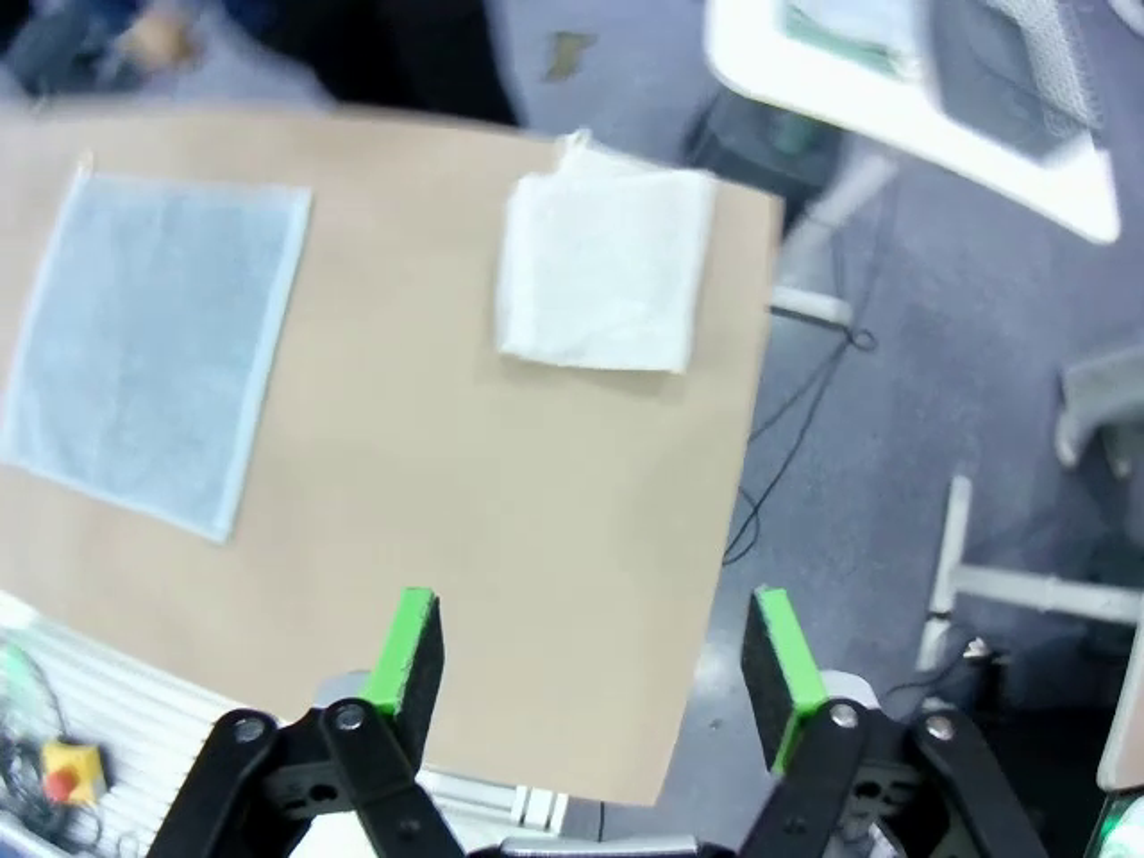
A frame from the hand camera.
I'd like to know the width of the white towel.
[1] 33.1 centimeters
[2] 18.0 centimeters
2
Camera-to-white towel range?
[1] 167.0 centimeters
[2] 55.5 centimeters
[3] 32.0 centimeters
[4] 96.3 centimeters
2
